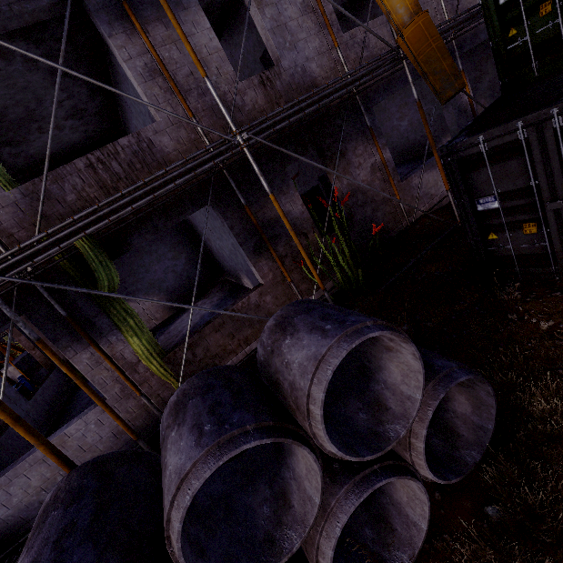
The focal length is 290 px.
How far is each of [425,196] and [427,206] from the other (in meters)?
0.32

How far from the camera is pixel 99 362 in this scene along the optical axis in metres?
5.79

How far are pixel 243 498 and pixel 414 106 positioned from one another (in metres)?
17.2

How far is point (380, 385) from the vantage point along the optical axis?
3.08m

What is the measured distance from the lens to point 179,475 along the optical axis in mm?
2005

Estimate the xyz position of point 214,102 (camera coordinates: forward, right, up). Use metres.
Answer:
(6.13, -1.41, 3.77)

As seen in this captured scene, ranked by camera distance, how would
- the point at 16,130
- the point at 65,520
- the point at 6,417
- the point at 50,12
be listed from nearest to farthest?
the point at 65,520 < the point at 6,417 < the point at 50,12 < the point at 16,130

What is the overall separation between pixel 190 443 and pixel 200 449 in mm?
169

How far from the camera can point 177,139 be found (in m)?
5.93

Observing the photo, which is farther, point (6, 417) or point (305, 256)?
point (305, 256)

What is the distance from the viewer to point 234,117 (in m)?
6.33

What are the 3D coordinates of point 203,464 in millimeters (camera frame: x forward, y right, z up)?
(1982, -529, -1240)

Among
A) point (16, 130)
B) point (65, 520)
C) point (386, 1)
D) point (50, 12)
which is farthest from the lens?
point (16, 130)

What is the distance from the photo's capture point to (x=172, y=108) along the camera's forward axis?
229 inches

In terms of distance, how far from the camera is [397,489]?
9.97 ft

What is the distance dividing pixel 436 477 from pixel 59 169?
711 cm

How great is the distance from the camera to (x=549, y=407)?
2.96 meters

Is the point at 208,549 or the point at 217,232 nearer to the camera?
the point at 208,549

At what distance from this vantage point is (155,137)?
18.9 ft

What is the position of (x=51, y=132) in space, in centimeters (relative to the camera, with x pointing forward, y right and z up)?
(496, -389, 252)

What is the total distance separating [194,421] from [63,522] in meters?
1.12

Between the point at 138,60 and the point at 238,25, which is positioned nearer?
the point at 138,60

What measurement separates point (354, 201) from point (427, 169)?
9.48 feet
